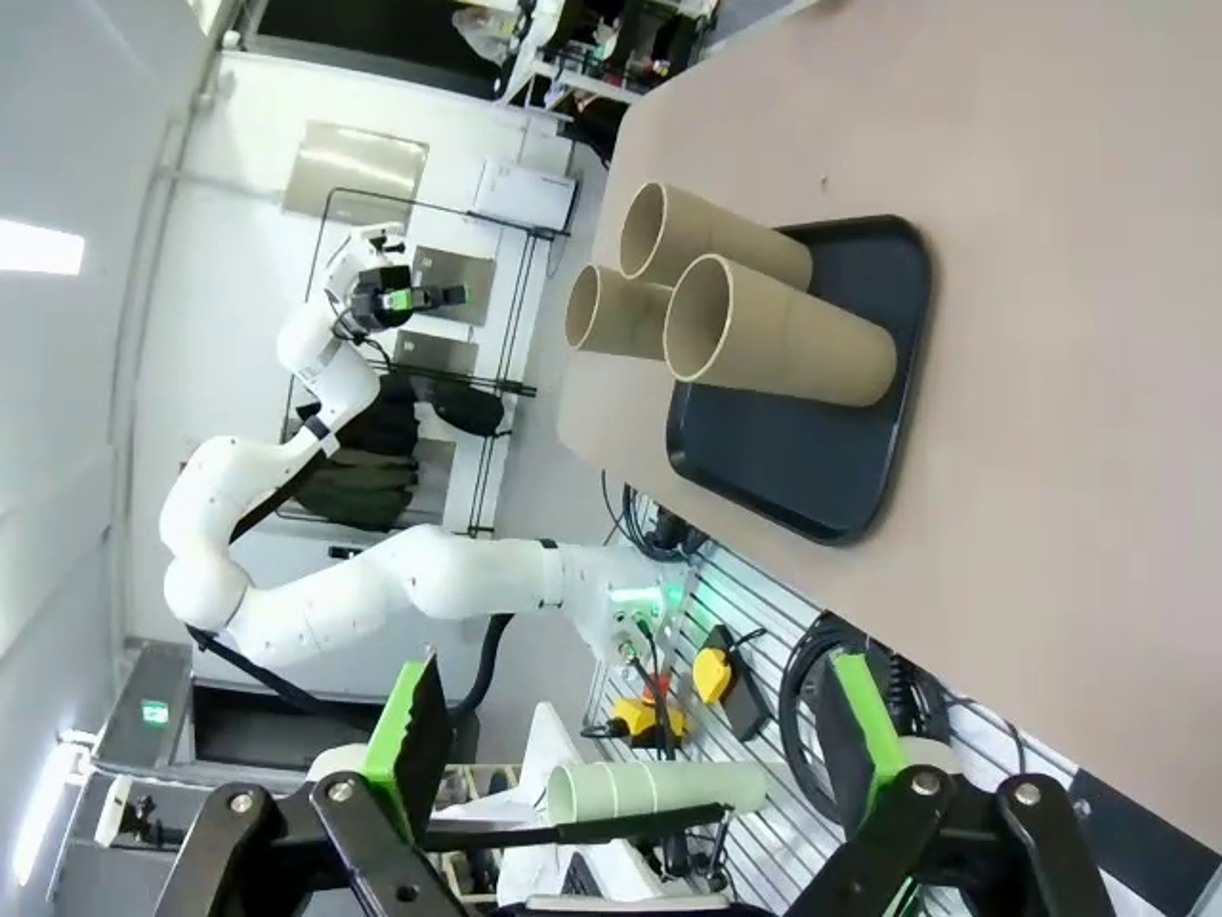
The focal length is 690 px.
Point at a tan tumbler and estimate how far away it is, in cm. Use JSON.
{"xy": [745, 329], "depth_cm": 41.3}
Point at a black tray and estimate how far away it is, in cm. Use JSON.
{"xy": [804, 463], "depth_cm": 57.3}
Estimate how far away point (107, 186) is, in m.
2.538
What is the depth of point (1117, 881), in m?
0.340
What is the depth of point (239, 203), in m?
3.590
